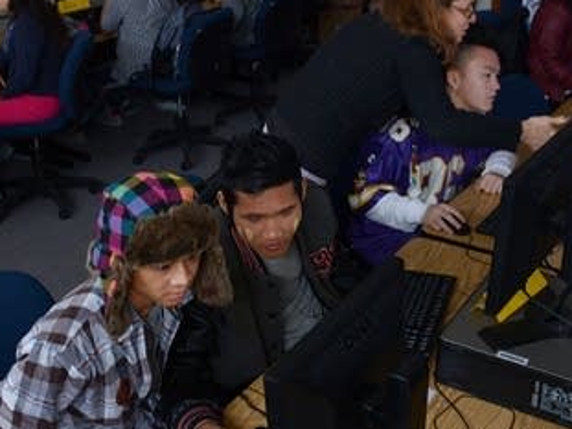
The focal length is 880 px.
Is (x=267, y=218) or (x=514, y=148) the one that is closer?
(x=267, y=218)

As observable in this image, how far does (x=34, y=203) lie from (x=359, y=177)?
2323 millimetres

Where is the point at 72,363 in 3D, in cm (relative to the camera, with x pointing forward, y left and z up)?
(143, 35, -24)

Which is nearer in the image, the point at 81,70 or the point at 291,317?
the point at 291,317

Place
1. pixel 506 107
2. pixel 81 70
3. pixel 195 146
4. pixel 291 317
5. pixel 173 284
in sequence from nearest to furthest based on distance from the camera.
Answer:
1. pixel 173 284
2. pixel 291 317
3. pixel 506 107
4. pixel 81 70
5. pixel 195 146

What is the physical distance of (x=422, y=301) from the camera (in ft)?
6.42

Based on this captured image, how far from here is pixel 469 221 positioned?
242cm

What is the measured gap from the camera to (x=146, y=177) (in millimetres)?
1971

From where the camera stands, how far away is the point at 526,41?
159 inches

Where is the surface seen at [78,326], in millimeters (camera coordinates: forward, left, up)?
(1439, 342, -184)

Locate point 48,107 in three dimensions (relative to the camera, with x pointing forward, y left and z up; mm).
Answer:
(4120, 1117, 502)

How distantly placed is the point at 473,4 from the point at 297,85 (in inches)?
21.1

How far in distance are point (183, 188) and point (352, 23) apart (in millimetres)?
852

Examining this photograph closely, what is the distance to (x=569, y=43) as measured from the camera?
3.86 m

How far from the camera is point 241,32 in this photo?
527 cm

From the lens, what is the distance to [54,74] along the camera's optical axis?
4133 millimetres

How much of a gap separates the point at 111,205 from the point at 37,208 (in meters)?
2.43

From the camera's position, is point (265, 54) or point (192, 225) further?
point (265, 54)

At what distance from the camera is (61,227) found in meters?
4.02

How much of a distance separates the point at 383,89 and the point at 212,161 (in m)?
2.50

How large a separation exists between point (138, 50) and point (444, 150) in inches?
100

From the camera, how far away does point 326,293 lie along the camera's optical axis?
191 cm

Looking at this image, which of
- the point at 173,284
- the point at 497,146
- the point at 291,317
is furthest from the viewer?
the point at 497,146
